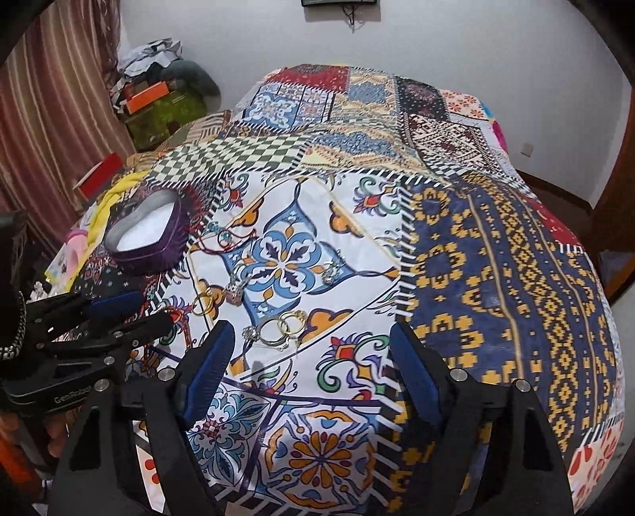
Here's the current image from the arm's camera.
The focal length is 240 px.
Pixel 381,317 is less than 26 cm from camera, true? yes
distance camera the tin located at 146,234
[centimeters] roughly 21.0 cm
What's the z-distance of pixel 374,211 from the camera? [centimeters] roughly 20.6 cm
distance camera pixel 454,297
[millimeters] roughly 129 mm
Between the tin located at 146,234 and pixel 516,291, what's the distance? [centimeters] roughly 31.3 cm
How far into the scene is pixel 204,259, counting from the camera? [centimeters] roughly 20.9 cm
